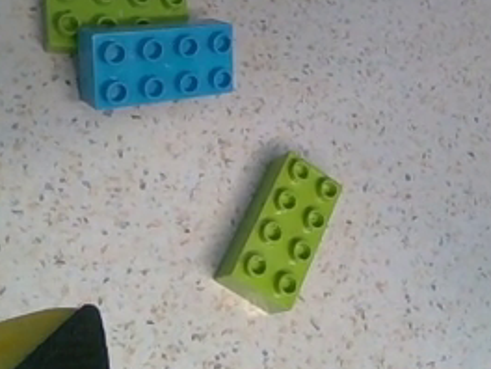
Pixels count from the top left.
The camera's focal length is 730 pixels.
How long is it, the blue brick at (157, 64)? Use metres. 0.066 metres
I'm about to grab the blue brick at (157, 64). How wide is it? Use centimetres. 3.2 centimetres
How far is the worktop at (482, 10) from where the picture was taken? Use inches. 18.2 inches
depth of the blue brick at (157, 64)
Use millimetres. 304 millimetres
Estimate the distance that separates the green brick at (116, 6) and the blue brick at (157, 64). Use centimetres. 3.8 centimetres
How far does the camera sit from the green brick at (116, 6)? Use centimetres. 32.0 centimetres
